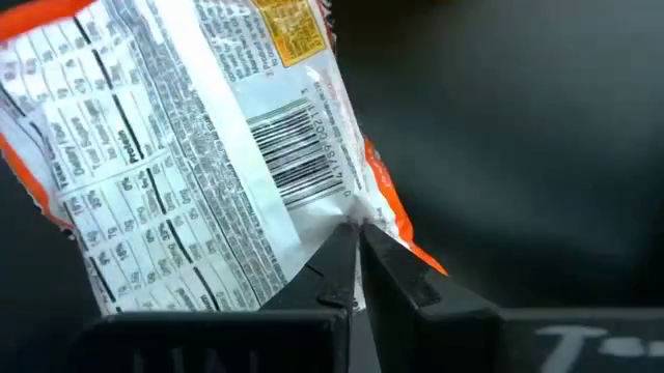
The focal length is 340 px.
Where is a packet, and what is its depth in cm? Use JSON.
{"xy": [188, 151], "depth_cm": 10.4}
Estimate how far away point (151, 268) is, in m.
0.10
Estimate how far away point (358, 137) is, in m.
0.11
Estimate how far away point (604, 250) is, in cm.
15.8
